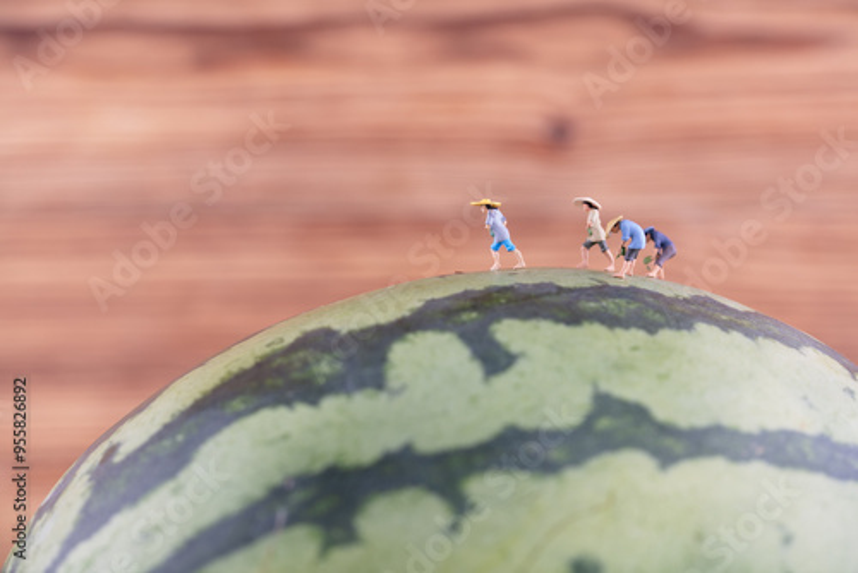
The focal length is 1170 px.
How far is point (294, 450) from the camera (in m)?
0.232
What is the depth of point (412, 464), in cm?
22.8
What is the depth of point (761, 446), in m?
0.234
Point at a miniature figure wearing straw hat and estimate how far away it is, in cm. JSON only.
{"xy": [594, 234], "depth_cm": 29.0}
